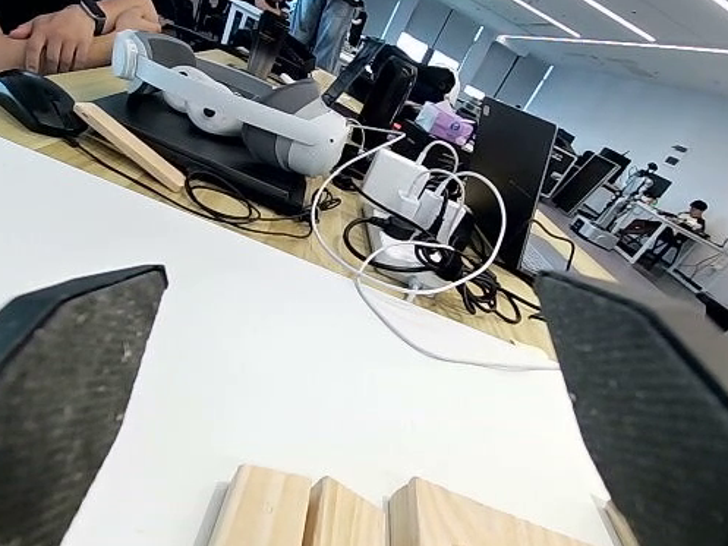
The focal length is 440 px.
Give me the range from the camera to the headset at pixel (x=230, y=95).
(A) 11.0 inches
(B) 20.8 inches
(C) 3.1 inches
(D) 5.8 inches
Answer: (B) 20.8 inches
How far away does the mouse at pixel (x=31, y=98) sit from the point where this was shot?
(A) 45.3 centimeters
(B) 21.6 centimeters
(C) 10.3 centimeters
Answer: (A) 45.3 centimeters
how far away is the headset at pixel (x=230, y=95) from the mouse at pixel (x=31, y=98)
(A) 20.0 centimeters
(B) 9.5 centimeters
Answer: (A) 20.0 centimeters
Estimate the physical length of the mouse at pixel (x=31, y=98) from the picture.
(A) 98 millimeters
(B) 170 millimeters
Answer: (A) 98 millimeters
